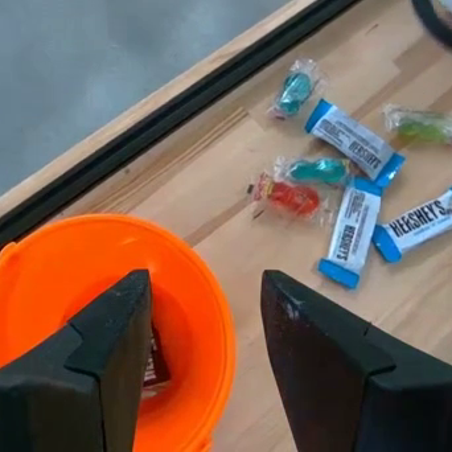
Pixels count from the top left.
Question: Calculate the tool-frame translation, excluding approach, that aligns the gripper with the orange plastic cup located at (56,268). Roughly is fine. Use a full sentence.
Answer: To center the orange plastic cup located at (56,268) on the tool axis, the gripper moves 8 cm to the left and 7 cm down.

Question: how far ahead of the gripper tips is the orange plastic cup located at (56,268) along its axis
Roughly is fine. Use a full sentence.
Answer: Counting only the direction the gripper points, the orange plastic cup located at (56,268) is ahead of the jaw tips by 14 cm.

